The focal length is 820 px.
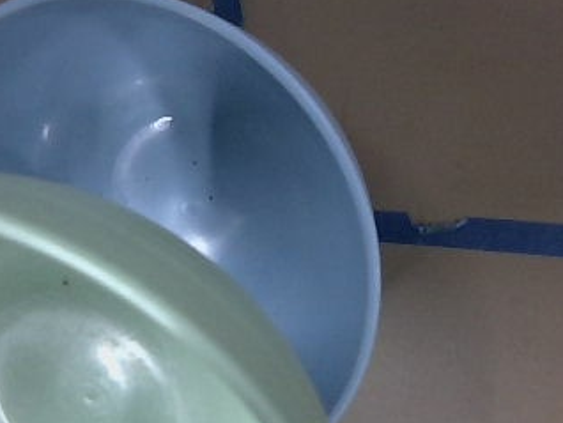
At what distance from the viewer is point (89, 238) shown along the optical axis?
12.8 centimetres

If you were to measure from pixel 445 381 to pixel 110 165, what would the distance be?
0.12 meters

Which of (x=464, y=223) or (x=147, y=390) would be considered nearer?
(x=147, y=390)

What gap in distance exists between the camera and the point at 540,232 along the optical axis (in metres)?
0.23

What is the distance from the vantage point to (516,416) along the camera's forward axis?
25.0 centimetres

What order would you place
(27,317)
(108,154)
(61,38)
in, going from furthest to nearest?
(108,154)
(61,38)
(27,317)

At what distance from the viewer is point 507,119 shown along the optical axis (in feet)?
0.74

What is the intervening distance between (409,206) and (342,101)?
0.04m

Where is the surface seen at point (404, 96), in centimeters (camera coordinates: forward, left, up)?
(23.1, -3.4, 3.2)

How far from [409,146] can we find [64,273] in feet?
0.36

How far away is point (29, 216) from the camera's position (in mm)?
124

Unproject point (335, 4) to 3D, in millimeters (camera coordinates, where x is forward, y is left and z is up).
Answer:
(229, -15, 58)

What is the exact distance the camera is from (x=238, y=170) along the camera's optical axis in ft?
0.81

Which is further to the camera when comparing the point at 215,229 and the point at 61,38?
the point at 215,229

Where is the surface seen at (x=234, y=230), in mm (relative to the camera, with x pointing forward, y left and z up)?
(254, 14, -6)

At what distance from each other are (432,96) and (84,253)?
135 mm

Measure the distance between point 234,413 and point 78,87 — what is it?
115 mm

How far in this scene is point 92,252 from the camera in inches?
4.81

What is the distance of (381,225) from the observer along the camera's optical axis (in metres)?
0.24

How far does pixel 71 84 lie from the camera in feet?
0.78

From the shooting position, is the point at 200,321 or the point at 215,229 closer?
the point at 200,321

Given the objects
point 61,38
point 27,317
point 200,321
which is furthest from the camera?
point 61,38

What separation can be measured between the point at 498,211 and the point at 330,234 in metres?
0.05
